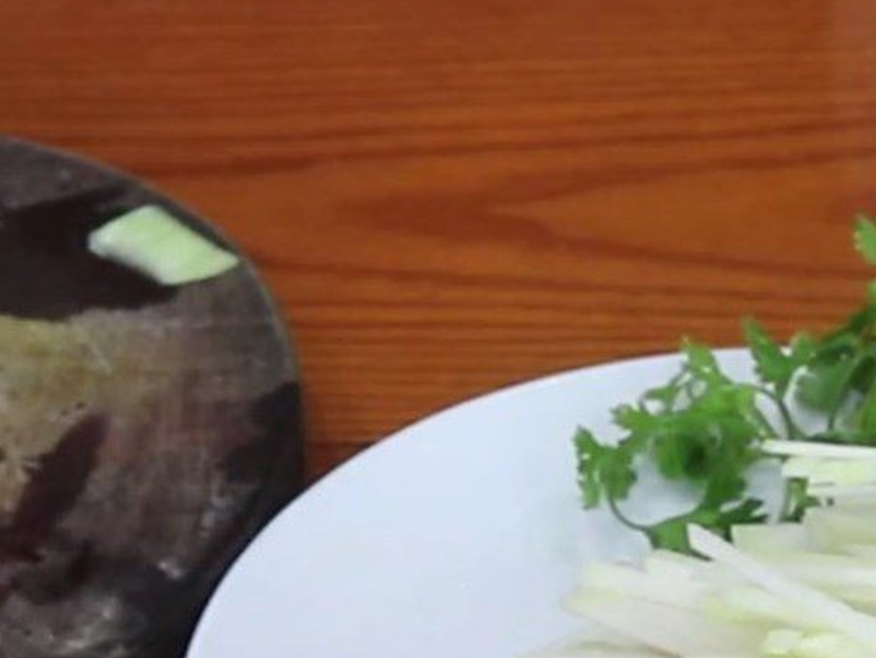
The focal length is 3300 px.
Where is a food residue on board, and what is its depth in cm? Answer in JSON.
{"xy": [159, 247], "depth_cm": 81.4}
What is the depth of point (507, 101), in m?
0.94
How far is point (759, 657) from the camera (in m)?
0.66
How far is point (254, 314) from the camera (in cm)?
78.5
